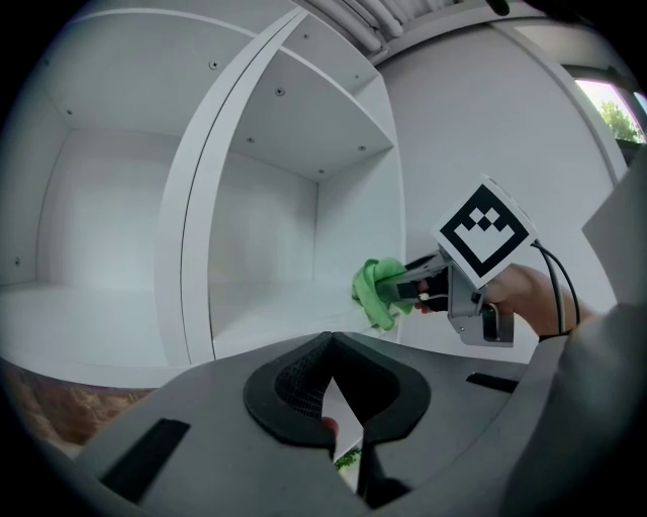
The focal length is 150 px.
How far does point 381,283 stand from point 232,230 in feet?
0.954

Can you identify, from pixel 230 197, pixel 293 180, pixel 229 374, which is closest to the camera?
pixel 229 374

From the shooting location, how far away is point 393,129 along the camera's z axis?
26.9 centimetres

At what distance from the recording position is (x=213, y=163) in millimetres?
71

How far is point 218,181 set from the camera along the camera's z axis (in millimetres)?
75

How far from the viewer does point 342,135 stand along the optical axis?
0.239m

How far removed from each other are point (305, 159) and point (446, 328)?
2.269 feet

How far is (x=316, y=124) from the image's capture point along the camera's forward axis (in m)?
0.213

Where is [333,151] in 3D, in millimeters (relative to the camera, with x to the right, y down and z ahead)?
(15, -226, 287)

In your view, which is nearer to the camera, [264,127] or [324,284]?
[264,127]

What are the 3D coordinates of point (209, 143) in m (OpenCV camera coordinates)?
(-0.071, -0.070, 0.067)

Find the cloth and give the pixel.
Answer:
[371, 291]

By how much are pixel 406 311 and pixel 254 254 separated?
12.08 inches

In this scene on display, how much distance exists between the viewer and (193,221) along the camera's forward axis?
0.067 metres

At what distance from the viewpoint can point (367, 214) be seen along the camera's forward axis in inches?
11.94

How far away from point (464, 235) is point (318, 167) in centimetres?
34.9

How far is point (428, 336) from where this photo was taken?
47.9cm

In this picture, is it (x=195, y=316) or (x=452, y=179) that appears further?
(x=452, y=179)
